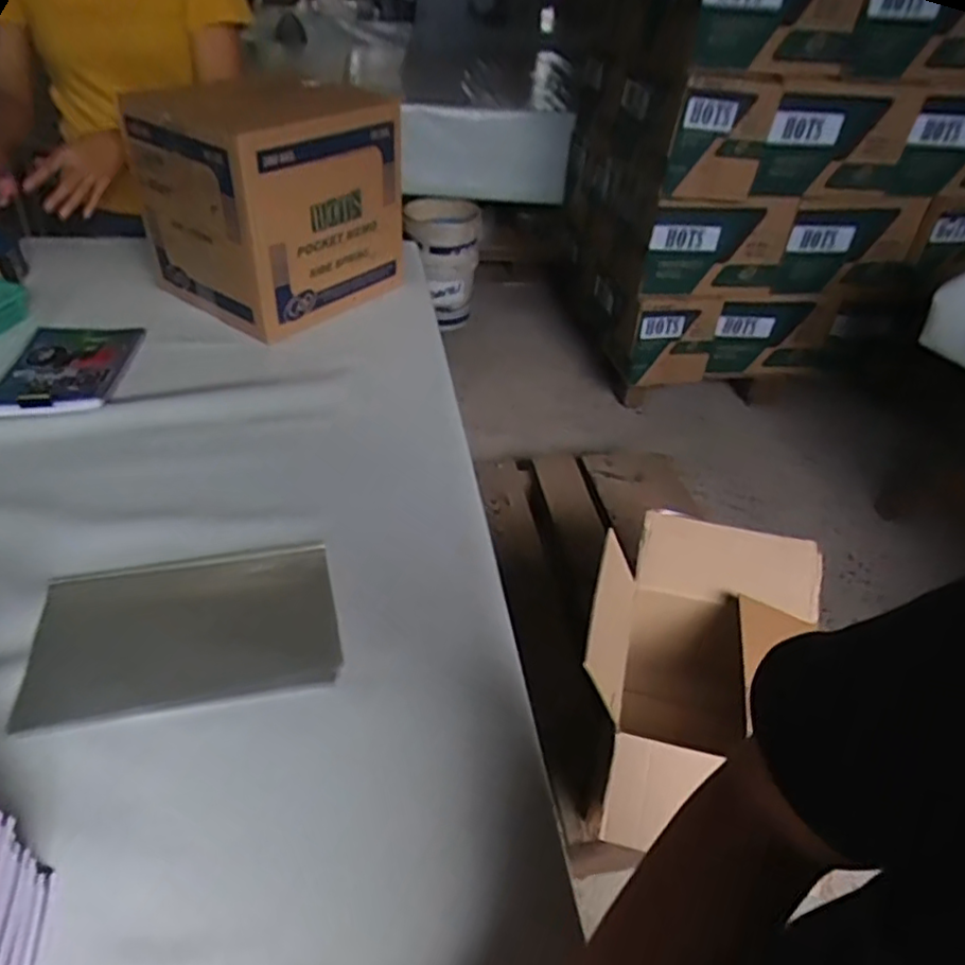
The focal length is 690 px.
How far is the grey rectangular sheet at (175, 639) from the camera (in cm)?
62.8
